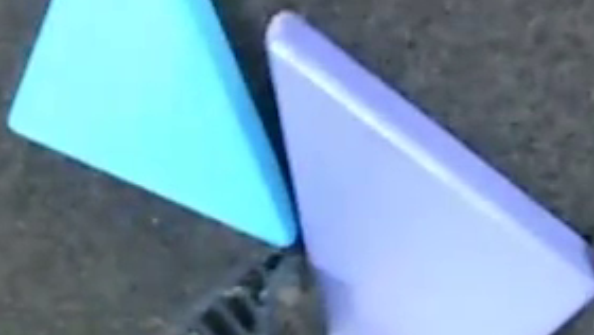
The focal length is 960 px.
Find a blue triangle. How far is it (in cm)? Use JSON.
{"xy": [151, 45], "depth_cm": 10.7}
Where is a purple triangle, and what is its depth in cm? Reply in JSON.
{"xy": [416, 236], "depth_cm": 11.5}
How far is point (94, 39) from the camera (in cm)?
10.7
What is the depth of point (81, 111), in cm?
11.2
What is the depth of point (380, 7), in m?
0.107
